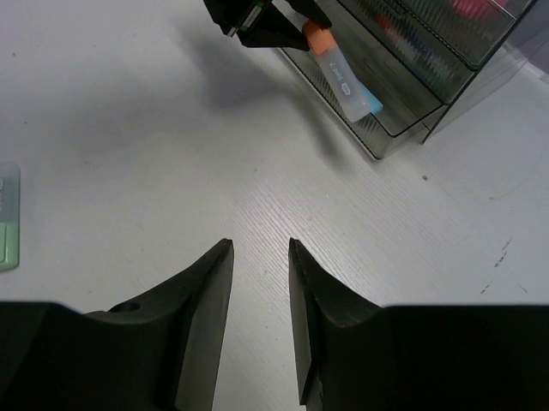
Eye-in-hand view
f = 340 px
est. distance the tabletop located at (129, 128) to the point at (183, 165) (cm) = 8.3
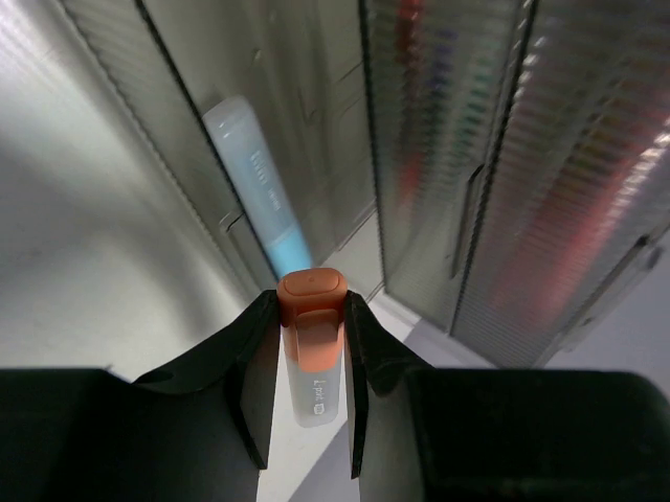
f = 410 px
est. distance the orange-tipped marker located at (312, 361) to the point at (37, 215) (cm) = 11.2
